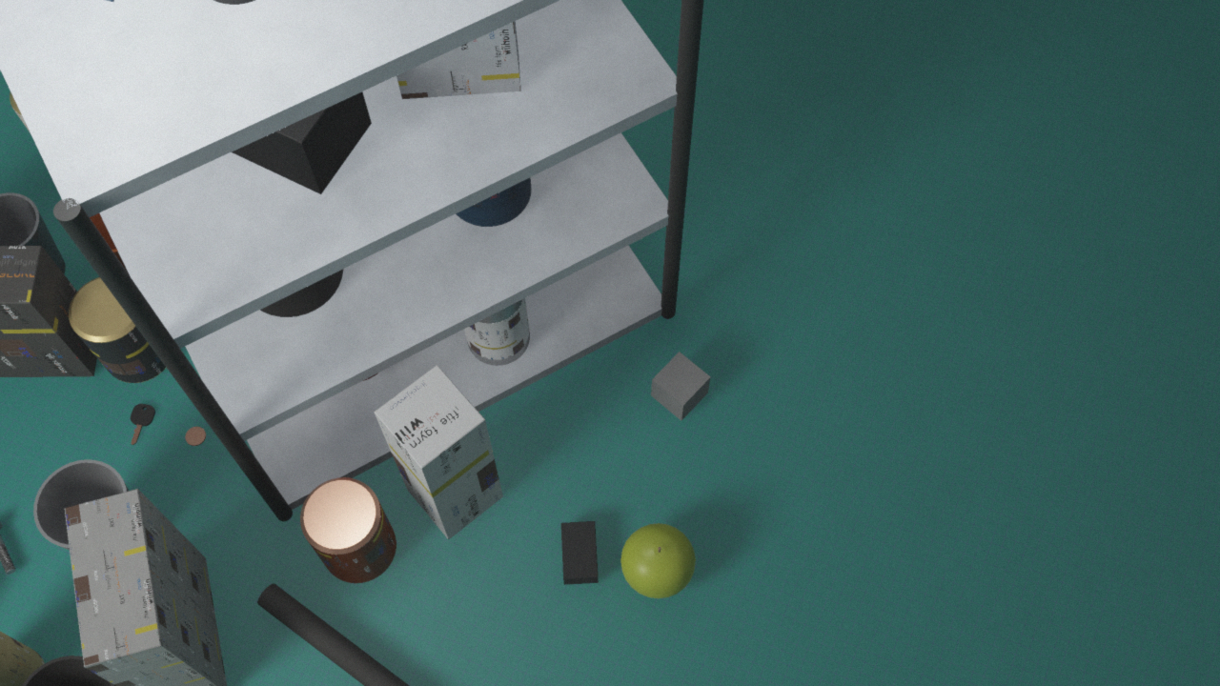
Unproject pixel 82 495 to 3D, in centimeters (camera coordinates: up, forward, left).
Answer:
(-14.9, 132.9, 51.2)

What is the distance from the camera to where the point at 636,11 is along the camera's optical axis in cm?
163.7

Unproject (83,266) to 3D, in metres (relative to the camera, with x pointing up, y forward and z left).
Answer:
(0.084, 1.495, 0.575)

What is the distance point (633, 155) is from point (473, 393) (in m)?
0.303

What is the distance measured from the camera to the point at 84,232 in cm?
84.3

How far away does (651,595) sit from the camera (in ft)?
4.267

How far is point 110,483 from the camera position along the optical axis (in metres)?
1.321

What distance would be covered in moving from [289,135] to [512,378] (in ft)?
1.578

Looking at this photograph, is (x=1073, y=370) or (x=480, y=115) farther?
(x=1073, y=370)

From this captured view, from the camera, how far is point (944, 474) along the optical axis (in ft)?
4.561

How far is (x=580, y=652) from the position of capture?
1316 millimetres

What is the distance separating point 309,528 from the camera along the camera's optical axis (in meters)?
1.255

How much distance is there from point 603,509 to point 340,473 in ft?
0.875

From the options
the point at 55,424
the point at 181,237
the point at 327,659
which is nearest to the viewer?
the point at 181,237

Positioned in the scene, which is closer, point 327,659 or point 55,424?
point 327,659

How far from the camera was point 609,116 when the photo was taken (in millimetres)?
1089

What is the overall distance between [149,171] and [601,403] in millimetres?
667
